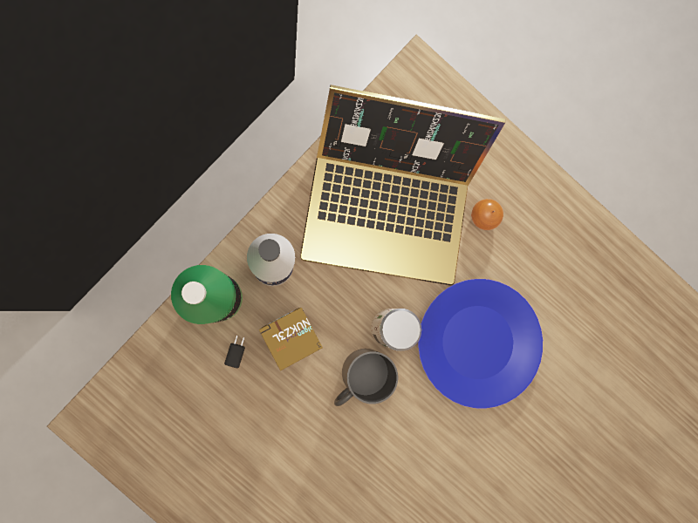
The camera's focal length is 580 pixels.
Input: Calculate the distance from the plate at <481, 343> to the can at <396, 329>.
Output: Approximately 21.8 centimeters.
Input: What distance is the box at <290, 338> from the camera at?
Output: Roughly 89.8 centimeters from the viewpoint.
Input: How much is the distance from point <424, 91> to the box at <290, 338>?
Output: About 58.7 centimeters, straight-line.
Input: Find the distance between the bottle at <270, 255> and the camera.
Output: It's 80.6 centimeters away.
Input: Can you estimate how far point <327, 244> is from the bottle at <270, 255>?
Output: They're about 31.0 centimeters apart.
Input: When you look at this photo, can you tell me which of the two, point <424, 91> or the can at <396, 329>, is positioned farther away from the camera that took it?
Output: Point <424, 91>, by depth.
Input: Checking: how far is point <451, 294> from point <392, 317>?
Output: 16.8 centimeters
